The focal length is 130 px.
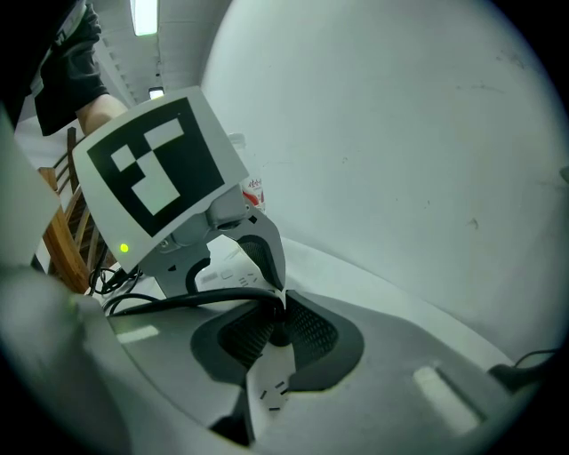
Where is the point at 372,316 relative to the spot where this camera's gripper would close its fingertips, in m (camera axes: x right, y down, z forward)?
(0.112, 0.053, 0.016)

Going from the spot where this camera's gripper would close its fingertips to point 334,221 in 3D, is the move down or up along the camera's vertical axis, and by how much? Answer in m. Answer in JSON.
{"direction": "up", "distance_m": 0.061}

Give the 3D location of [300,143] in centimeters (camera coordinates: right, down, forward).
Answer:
(3.2, -16.0, 23.4)

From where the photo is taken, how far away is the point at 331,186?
0.694 ft

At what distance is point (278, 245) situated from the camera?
0.140m

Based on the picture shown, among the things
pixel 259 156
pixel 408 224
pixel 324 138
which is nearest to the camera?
pixel 408 224

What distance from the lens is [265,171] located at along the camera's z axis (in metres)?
0.364

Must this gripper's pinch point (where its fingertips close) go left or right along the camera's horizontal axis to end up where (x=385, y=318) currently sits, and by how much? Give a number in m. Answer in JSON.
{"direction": "right", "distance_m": 0.127}

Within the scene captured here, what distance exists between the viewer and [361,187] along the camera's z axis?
0.561 ft

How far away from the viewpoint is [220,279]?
0.173 metres

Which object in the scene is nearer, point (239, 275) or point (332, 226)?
point (239, 275)

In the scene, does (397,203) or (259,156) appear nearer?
(397,203)

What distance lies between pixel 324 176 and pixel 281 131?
0.504 ft

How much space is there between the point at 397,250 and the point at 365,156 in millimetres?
132

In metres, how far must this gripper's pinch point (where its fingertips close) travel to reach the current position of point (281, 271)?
0.041

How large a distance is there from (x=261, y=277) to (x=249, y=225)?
8.2cm

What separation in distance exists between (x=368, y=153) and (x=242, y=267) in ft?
0.780

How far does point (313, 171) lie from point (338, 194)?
64mm

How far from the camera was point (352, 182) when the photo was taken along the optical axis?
0.589 feet

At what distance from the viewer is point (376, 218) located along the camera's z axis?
16.5 centimetres

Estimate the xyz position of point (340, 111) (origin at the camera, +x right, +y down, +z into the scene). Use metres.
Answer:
(0.082, -0.167, 0.152)

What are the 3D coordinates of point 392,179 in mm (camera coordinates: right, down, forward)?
(133, -58, 133)

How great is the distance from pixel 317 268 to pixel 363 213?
0.114 meters

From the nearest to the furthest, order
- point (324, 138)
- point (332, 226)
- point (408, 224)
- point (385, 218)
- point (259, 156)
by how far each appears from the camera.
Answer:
point (408, 224) → point (385, 218) → point (324, 138) → point (332, 226) → point (259, 156)

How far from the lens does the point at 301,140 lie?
0.228 metres

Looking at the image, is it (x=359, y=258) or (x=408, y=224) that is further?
(x=359, y=258)

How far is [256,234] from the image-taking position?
0.419 feet
